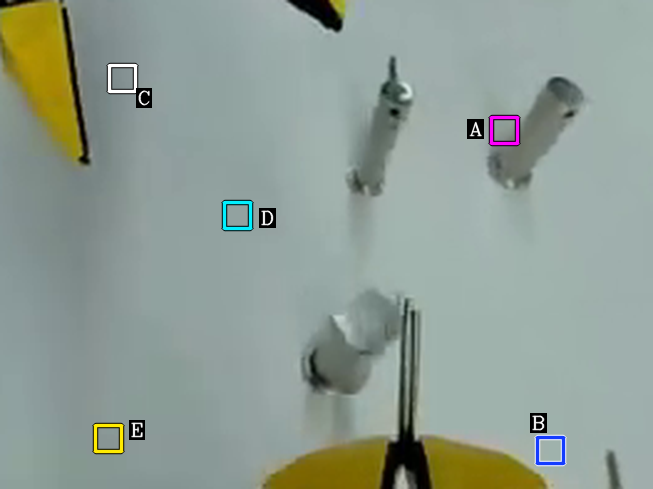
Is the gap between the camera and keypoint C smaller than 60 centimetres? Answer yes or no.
yes

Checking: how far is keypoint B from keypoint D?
17.3 centimetres

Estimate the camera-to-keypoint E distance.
18.3 centimetres

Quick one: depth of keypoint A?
27.9 centimetres

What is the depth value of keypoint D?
23.2 centimetres

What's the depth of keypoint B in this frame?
20.3 centimetres

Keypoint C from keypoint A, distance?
21.2 centimetres

